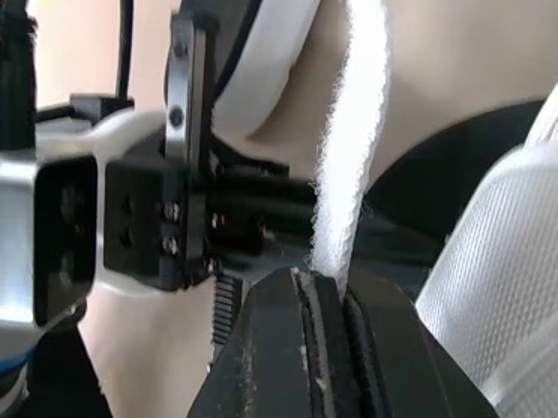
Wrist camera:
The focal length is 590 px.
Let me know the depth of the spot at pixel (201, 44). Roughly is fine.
About 7 in from the camera.
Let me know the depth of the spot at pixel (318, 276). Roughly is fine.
About 3 in from the camera.
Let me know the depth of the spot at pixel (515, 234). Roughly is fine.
About 5 in from the camera.
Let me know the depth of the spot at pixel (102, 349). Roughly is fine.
About 14 in from the camera.
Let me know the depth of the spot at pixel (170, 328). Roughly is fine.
About 12 in from the camera.
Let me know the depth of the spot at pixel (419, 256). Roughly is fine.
About 6 in from the camera.
